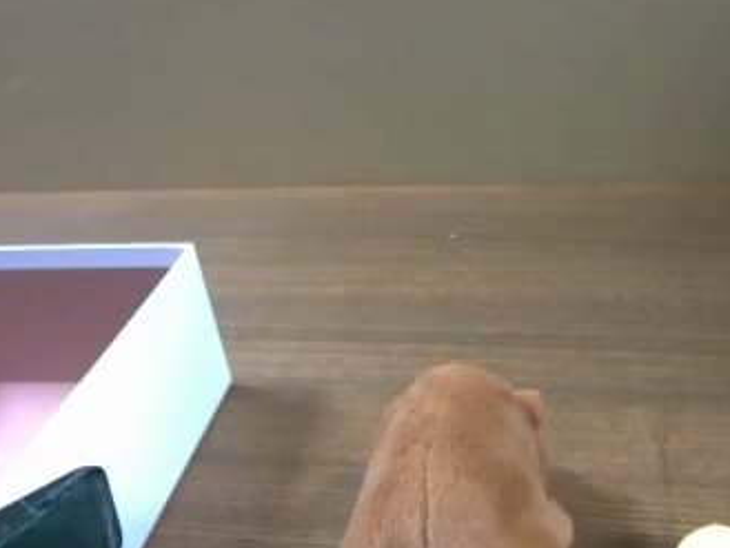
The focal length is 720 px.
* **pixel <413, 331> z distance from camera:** 45.4 cm
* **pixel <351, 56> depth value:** 59.4 cm
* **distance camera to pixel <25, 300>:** 42.5 cm
